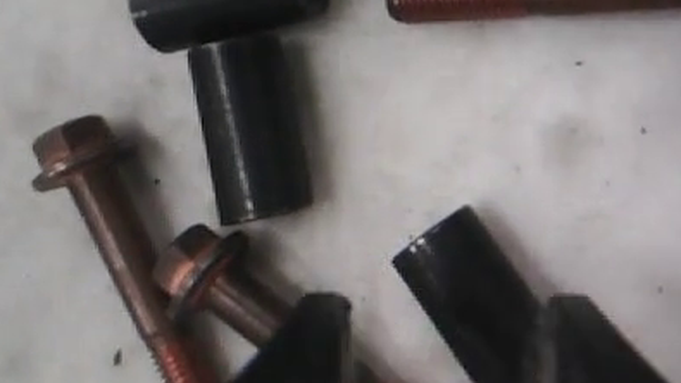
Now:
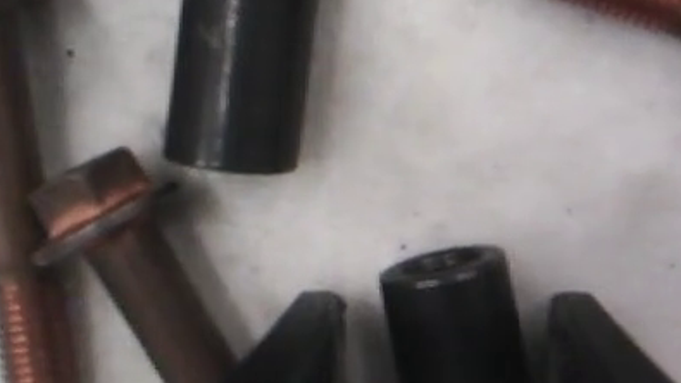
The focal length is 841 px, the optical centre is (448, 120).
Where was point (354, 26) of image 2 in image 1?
[325, 93]
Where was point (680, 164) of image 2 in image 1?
[585, 105]
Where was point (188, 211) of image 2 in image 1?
[265, 256]
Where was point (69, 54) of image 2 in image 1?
[156, 182]
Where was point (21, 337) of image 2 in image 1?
[180, 378]
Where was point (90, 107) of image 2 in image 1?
[179, 211]
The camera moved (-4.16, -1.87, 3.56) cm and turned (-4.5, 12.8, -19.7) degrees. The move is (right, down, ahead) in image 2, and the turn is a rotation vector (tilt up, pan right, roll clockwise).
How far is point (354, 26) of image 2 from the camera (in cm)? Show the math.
In image 1: (325, 93)
Lens distortion: small
Without the rotation = (325, 93) rotated by (4.5, -12.8, 19.7) degrees = (155, -52)
Shift in x = 155 - 354 = -199 px
Pixels from centre = 155 - 448 = -293 px
Depth = (focal length · move right - pixels from centre · move ahead) / shift = (841 · (-4.16) - (-293) · 3.56) / (-199) = (-3498.56 - (-1043.08)) / (-199) = -2455.48 / (-199) = 12.3 cm
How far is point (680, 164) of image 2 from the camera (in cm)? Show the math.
In image 1: (585, 105)
Lens distortion: small
Without the rotation = (585, 105) rotated by (4.5, -12.8, 19.7) degrees = (408, 55)
Shift in x = 408 - 680 = -272 px
Pixels from centre = 408 - 448 = -40 px
Depth = (focal length · move right - pixels from centre · move ahead) / shift = (841 · (-4.16) - (-40) · 3.56) / (-272) = (-3498.56 - (-142.4)) / (-272) = -3356.16 / (-272) = 12.3 cm
